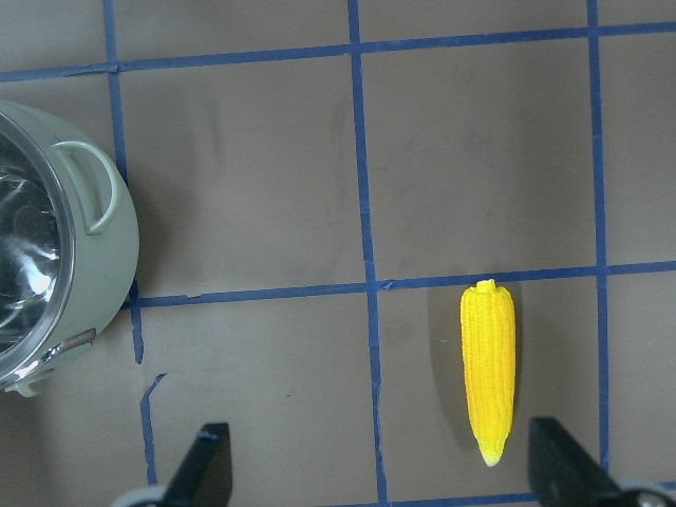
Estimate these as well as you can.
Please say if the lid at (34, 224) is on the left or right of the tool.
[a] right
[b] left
[b] left
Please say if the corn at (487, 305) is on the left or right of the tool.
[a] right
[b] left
[a] right
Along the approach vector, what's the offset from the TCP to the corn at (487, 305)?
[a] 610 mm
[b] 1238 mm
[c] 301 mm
[c] 301 mm
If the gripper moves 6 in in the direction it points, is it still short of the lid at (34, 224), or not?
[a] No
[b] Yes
[b] Yes
